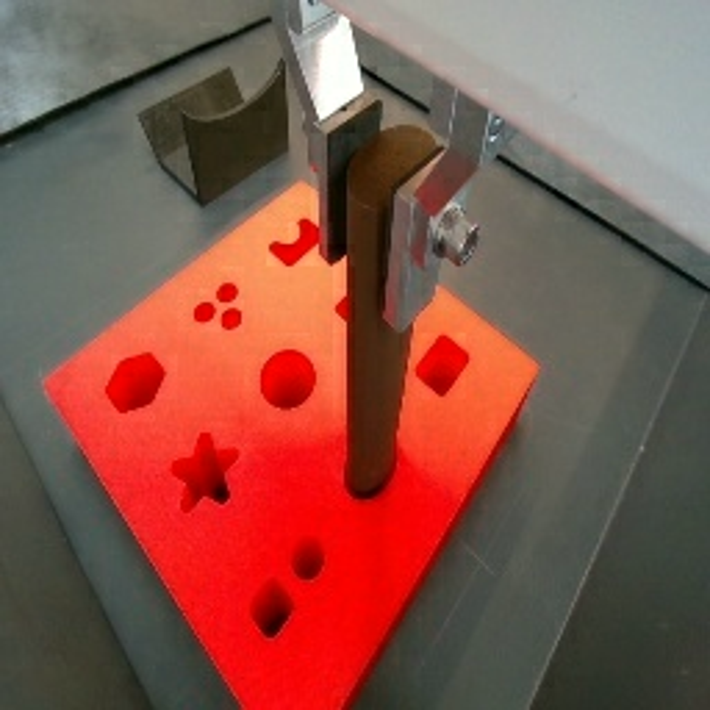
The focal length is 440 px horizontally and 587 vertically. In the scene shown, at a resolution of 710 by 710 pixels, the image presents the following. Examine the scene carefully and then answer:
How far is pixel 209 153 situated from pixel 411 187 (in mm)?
361

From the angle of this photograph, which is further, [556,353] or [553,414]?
[556,353]

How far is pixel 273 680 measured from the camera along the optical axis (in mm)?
195

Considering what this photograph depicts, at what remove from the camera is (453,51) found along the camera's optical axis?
0.073 metres

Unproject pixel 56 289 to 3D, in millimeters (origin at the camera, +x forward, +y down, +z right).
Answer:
(378, -45, -254)

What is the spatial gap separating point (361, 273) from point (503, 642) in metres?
0.204

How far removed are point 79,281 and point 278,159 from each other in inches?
8.81

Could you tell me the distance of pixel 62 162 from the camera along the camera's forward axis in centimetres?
47.0

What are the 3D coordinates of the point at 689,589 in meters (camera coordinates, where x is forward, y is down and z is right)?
(0.255, 0.103, 0.203)

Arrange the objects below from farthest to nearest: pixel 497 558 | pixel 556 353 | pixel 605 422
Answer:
pixel 556 353 > pixel 605 422 > pixel 497 558

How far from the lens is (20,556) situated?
0.240 meters

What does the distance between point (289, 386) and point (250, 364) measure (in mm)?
34

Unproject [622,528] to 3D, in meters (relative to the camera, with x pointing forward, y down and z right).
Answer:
(0.279, 0.083, 0.179)

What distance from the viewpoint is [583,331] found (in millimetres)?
372

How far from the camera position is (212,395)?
26.9 cm

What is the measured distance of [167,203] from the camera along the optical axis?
1.446 feet

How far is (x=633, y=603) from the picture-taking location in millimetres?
250

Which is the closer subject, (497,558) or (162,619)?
(162,619)

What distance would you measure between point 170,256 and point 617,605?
15.66 inches

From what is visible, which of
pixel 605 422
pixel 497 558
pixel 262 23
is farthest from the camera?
pixel 262 23

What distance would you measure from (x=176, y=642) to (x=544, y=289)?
358mm

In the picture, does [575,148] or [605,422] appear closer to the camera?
[575,148]

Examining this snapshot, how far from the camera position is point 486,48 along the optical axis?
0.069 m
